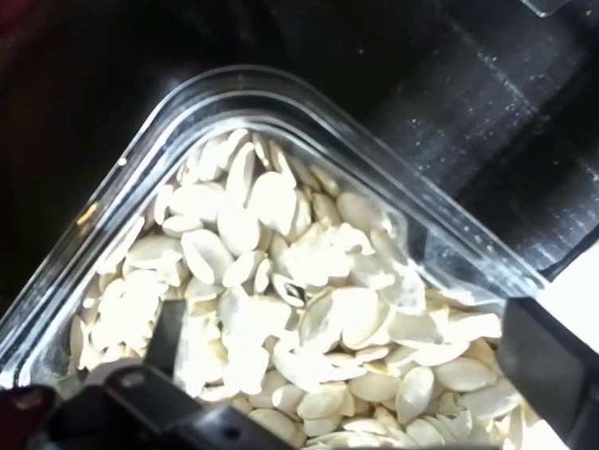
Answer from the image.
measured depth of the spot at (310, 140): 21.4 centimetres
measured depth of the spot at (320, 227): 21.4 centimetres
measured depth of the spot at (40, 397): 10.1 centimetres
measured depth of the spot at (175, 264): 20.8 centimetres
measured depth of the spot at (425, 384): 22.3 centimetres
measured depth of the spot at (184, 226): 20.6 centimetres
